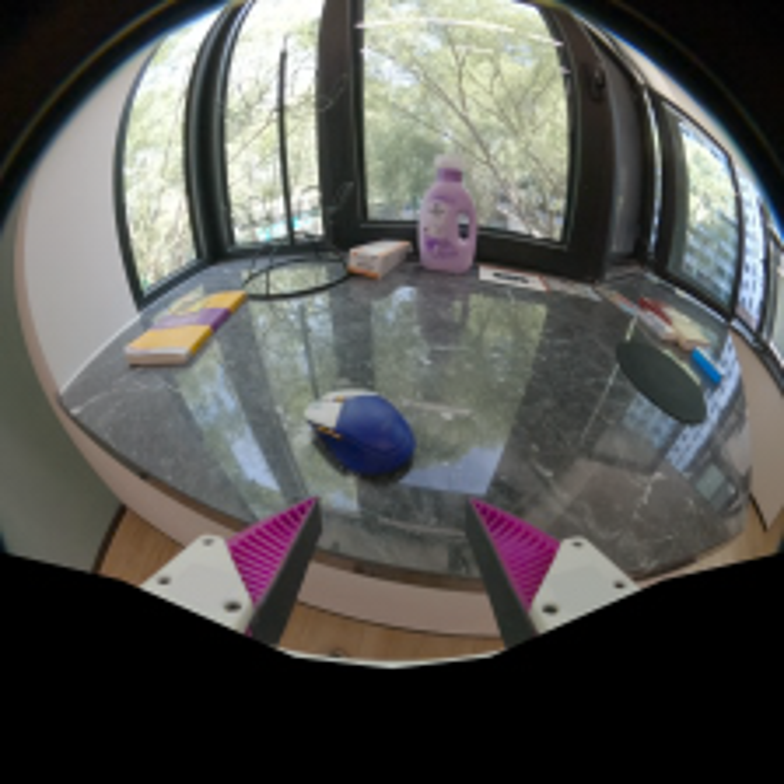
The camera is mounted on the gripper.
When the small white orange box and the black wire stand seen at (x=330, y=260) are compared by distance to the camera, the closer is the small white orange box.
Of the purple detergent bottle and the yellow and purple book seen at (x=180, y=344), the purple detergent bottle is taller.
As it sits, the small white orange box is 5.6 cm tall.
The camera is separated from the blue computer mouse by 24.1 cm.
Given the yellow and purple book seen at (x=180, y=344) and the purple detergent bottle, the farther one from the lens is the purple detergent bottle.
